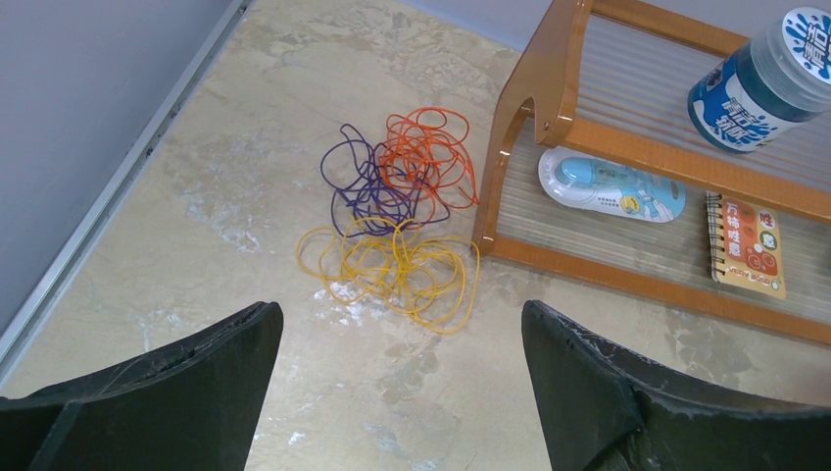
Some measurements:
To line up with the gripper, the jar must be moved to the left in this image.
With respect to the wooden rack at (566,105), the jar is positioned to the right in the frame.
